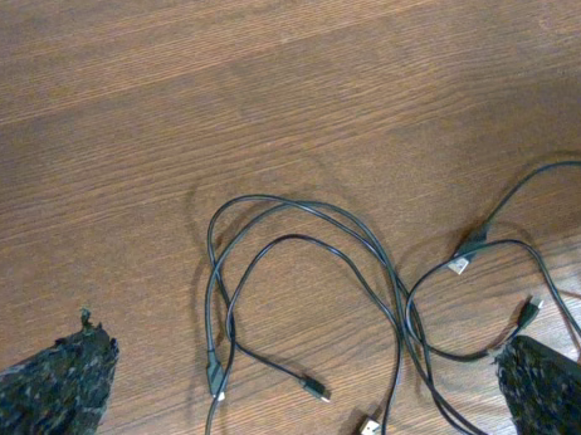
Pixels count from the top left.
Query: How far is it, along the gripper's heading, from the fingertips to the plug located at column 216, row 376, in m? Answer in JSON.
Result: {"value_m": 0.156}
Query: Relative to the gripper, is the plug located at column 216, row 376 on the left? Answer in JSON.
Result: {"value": true}
